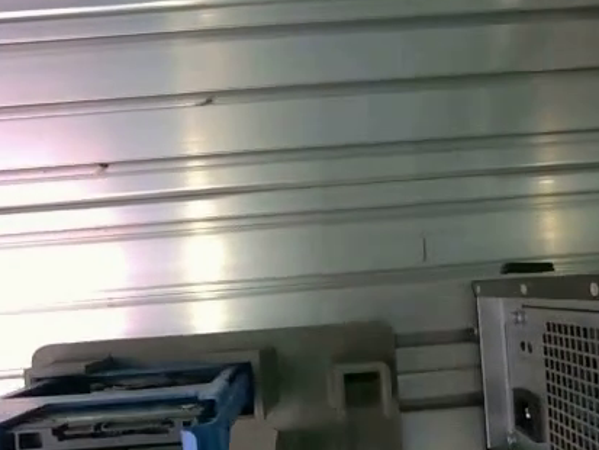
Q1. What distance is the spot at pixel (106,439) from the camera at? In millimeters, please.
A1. 194 millimeters

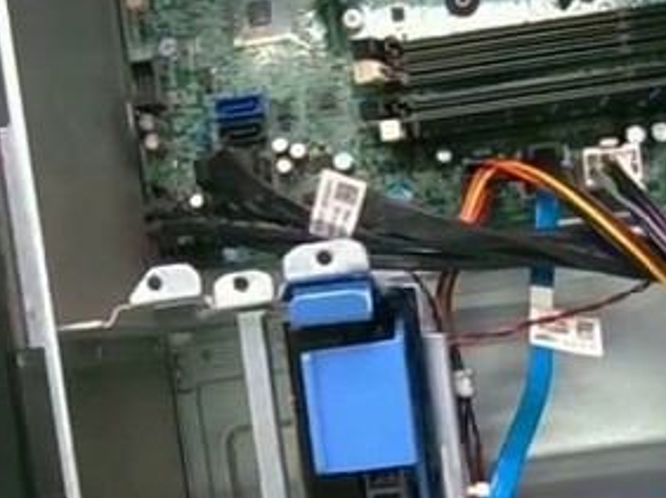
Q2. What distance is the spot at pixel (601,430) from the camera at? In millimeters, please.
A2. 338 millimeters

